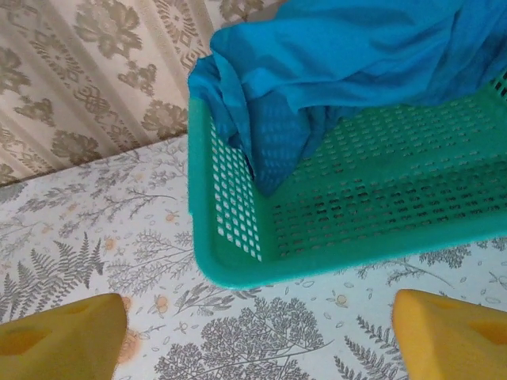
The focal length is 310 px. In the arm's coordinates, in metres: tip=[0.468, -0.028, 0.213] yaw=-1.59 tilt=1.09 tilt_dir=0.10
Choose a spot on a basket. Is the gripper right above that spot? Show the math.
Basket: at (238, 273)
Going straight down, the gripper lands at: (314, 373)
Error right in the picture ≈ -0.033 m
Error up in the picture ≈ 0.046 m
Picture right, in the arm's axes = (cos(yaw), sin(yaw)) = (cos(-1.59), sin(-1.59)) = (-0.019, -1.000)
Picture up, in the arm's axes = (-sin(yaw), cos(yaw)) = (1.000, -0.019)
Move = error right · picture right + error up · picture up = -0.033 · (-0.019, -1.000) + 0.046 · (1.000, -0.019) = (0.047, 0.032) m
New position = tip + move = (0.468, -0.028) + (0.047, 0.032) = (0.515, 0.004) m
Distance to move = √(0.047² + 0.032²) = 0.057 m
Lined up (within 0.02 m)? 0.057 ≥ 0.02, so no
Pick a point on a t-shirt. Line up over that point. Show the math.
T-shirt: at (356, 55)
Going straight down, the gripper lands at: (314, 373)
Error right in the picture ≈ 0.074 m
Error up in the picture ≈ 0.217 m
Picture right, in the arm's axes = (cos(yaw), sin(yaw)) = (cos(-1.59), sin(-1.59)) = (-0.019, -1.000)
Picture up, in the arm's axes = (-sin(yaw), cos(yaw)) = (1.000, -0.019)
Move = error right · picture right + error up · picture up = 0.074 · (-0.019, -1.000) + 0.217 · (1.000, -0.019) = (0.216, -0.078) m
New position = tip + move = (0.468, -0.028) + (0.216, -0.078) = (0.684, -0.106) m
Distance to move = √(0.216² + (-0.078)²) = 0.230 m
Already lined up (within 0.02 m)? 0.230 ≥ 0.02, so no
